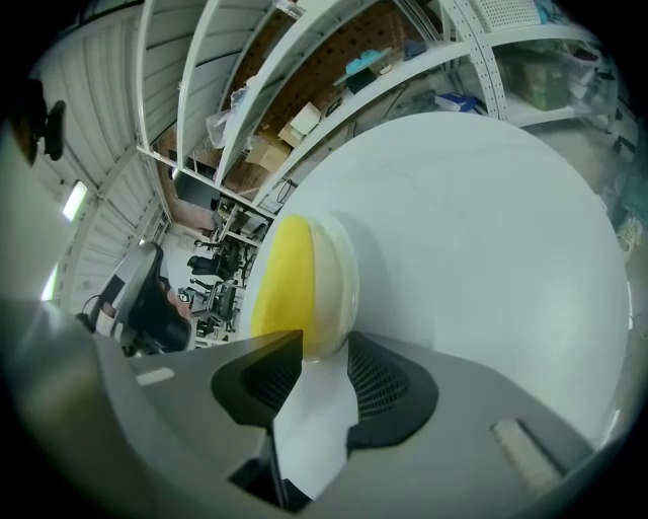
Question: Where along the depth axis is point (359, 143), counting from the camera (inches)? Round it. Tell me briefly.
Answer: Seen from the camera, point (359, 143) lies at a depth of 8 in.

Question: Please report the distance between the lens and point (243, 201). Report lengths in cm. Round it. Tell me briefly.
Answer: The camera is separated from point (243, 201) by 139 cm.

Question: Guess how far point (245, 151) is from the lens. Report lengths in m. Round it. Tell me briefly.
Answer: Looking through the camera, point (245, 151) is about 1.39 m away.

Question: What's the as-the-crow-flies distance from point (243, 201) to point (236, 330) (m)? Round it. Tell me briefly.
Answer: The straight-line distance between point (243, 201) and point (236, 330) is 2.38 m.

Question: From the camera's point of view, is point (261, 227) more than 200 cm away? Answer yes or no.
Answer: Yes.

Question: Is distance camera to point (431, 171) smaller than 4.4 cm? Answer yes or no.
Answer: No.

